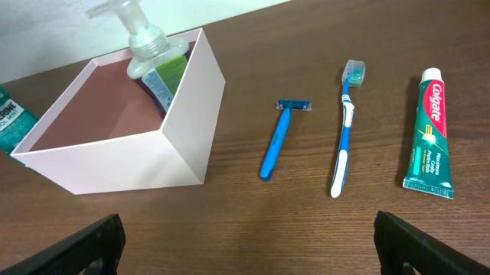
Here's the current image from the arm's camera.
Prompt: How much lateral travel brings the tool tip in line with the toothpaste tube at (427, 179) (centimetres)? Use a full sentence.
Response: The lateral move that lines the hand up with the toothpaste tube at (427, 179) is 15.1 cm to the right.

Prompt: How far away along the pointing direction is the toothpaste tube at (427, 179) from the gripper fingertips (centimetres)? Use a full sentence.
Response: Along the tool axis, the toothpaste tube at (427, 179) sits beyond the tool tip by 9.9 cm.

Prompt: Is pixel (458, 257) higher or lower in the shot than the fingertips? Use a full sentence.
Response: Pixel (458, 257) is lower in the shot.

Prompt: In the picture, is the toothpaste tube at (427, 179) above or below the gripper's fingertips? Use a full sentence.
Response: In the picture, the toothpaste tube at (427, 179) is above the gripper's fingertips.

